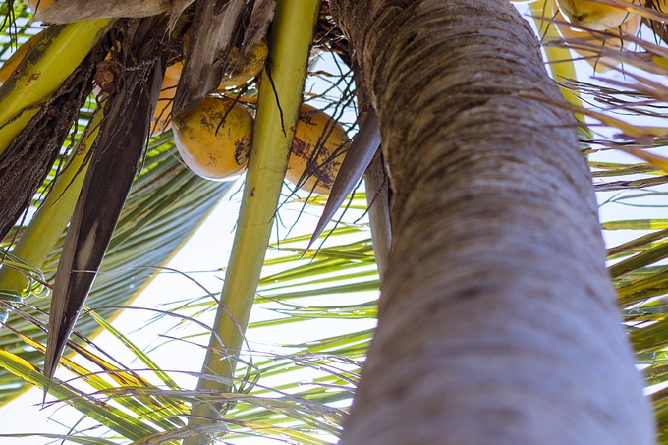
If I'm looking through this camera, how far away is the coconut stalk @ x=254, y=208? (Unit: metres) Number only.
Answer: 3.00
Estimate the distance from the camera to the cluster of coconut @ x=215, y=112. (Unit: metres) Number only.
Answer: 3.10
From the viewpoint of this shot, is the fibrous husk @ x=107, y=178 under 4 m away? Return a boolean.
Answer: true
Estimate the camera's range to point x=587, y=436. (Unit: metres) Number only.
Answer: 1.34
How far would I have to move to get from the coconut stalk @ x=254, y=208 to the fibrous husk @ x=107, y=178 in a straight line? (Unit: metres) Number only.
Answer: 0.42
